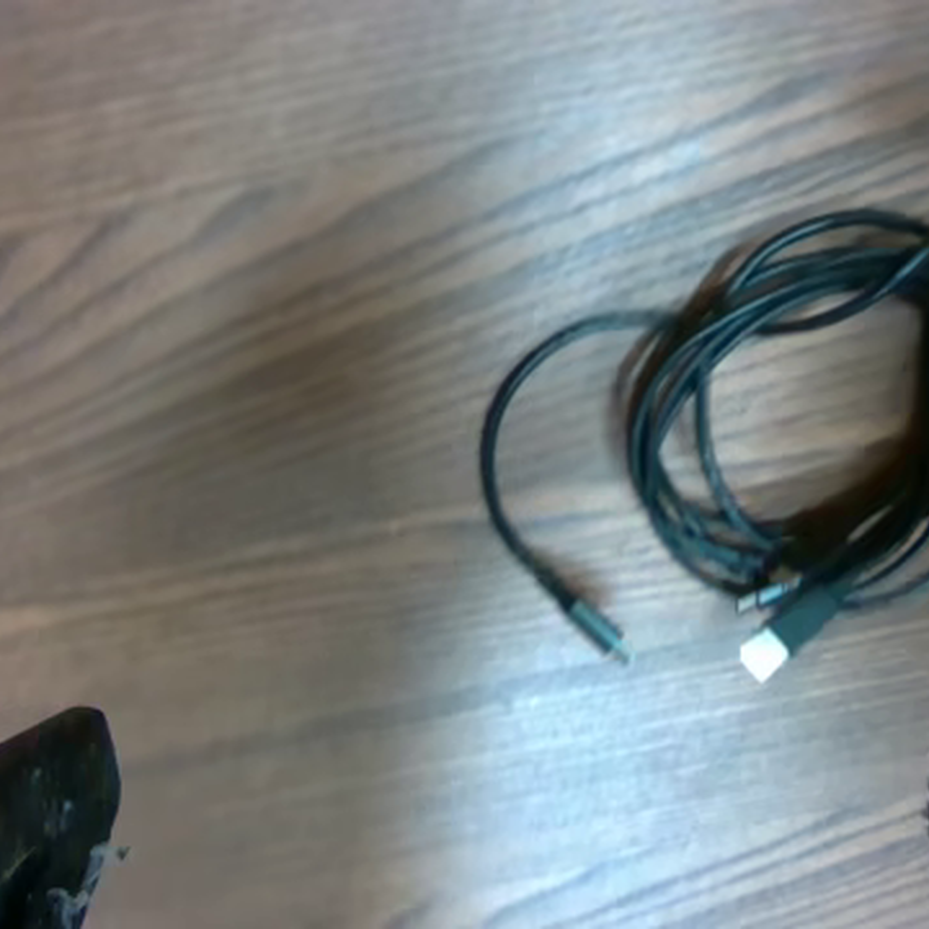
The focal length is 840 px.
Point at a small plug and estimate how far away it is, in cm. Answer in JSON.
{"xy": [806, 615], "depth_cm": 31.7}
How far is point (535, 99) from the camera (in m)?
0.271
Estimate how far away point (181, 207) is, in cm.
27.2
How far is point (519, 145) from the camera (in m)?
0.274
